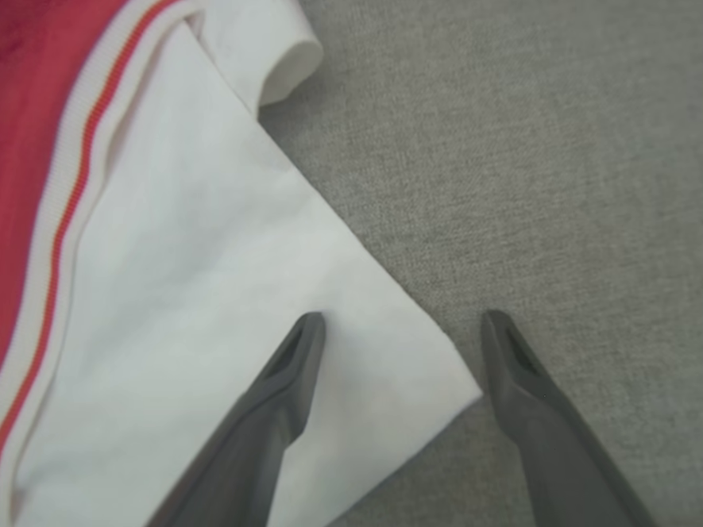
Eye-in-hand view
- What's the camera's distance to the surface at (434, 272)?
(A) 6.5 cm
(B) 9.7 cm
(C) 4.4 cm
(D) 14.4 cm
- (B) 9.7 cm
- Compute the depth of the surface at (542, 128) in camera coordinates.
(A) 9.2 cm
(B) 17.6 cm
- (A) 9.2 cm
- Quick one: depth of the surface at (354, 455)?
(A) 21.3 cm
(B) 4.6 cm
(C) 9.9 cm
(D) 46.2 cm
- (C) 9.9 cm
- Find the distance between the surface at (107, 77) and the camera.
(A) 10.1 cm
(B) 45.1 cm
(C) 21.3 cm
(D) 95.2 cm
- (A) 10.1 cm
- Guess how far the surface at (404, 268) is from the lens.
(A) 16.9 cm
(B) 10.0 cm
- (B) 10.0 cm
- Find out if the surface at (650, 155) is farther than 5 cm from the camera
(A) No
(B) Yes
- (B) Yes
- Range to the surface at (287, 336)?
(A) 19.1 cm
(B) 9.4 cm
- (B) 9.4 cm
